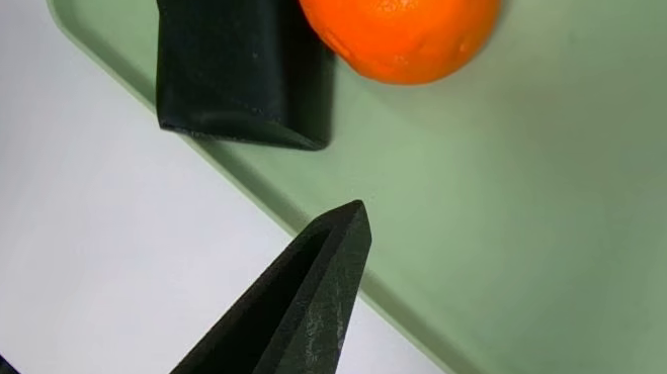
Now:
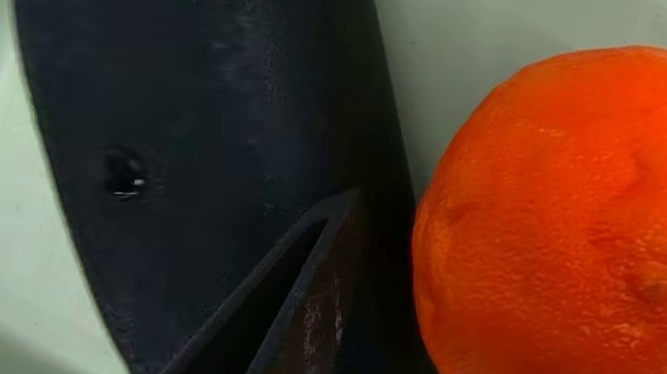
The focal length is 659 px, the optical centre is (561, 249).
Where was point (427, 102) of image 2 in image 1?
out of view
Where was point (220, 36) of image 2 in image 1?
out of view
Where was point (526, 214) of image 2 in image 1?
out of view
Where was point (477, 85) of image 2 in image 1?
out of view
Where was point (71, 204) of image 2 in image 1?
out of view
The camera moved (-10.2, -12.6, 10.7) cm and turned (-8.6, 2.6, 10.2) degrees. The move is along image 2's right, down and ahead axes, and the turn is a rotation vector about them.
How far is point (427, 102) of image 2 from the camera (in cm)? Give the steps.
In image 1: out of view, so can't triangulate
Depth by eye ≈ 15.7 cm
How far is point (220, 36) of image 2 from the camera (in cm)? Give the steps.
In image 1: out of view, so can't triangulate
Depth by eye ≈ 11.8 cm
